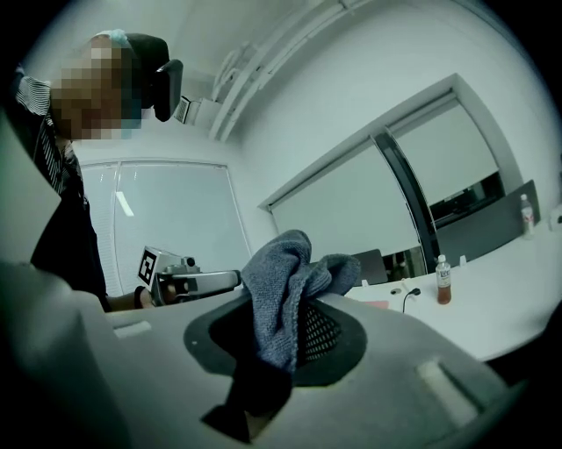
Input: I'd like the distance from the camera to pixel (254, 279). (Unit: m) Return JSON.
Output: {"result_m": 0.092}
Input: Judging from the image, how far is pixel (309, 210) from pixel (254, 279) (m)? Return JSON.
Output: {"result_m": 1.149}
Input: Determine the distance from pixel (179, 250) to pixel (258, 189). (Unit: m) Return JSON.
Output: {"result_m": 0.969}
